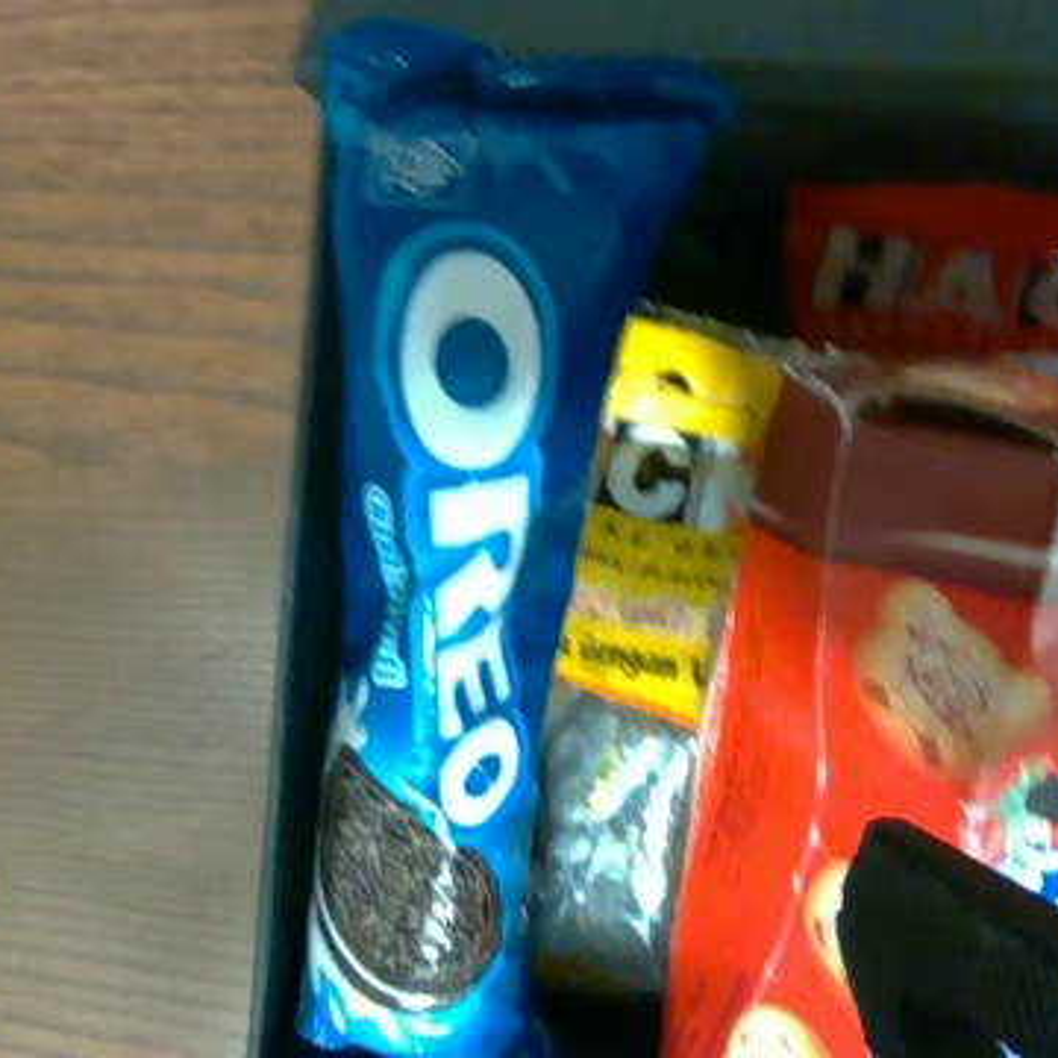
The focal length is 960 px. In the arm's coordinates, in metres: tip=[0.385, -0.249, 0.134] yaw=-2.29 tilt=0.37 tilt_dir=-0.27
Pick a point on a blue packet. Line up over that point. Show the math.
Blue packet: pixel (515, 160)
Where the gripper would land: (444, 714)
Gap right in the picture ≈ 0.009 m
Gap up in the picture ≈ 0.079 m
Picture right, in the arm's axes = (cos(yaw), sin(yaw)) = (cos(-2.29), sin(-2.29)) = (-0.659, -0.752)
Picture up, in the arm's axes = (-sin(yaw), cos(yaw)) = (0.752, -0.659)
Move = gap right * picture right + gap up * picture up = 0.009 * (-0.659, -0.752) + 0.079 * (0.752, -0.659) = (0.053, -0.059) m
Target = tip + move = (0.385, -0.249) + (0.053, -0.059) = (0.438, -0.308) m
Distance to move = sqrt(0.053^2 + (-0.059)^2) = 0.079 m
Lined up to begin with (within 0.02 m)? 0.079 >= 0.02, so no
